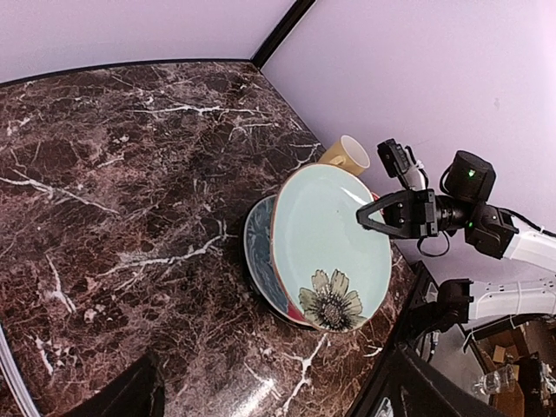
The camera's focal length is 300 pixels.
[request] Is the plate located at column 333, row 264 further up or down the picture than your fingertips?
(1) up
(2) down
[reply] 1
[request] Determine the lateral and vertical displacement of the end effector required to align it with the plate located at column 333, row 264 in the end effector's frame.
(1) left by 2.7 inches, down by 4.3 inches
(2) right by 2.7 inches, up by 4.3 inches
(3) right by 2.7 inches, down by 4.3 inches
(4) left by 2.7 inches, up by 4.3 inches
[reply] 3
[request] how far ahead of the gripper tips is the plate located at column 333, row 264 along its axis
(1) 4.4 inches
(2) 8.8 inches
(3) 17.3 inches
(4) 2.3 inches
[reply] 2
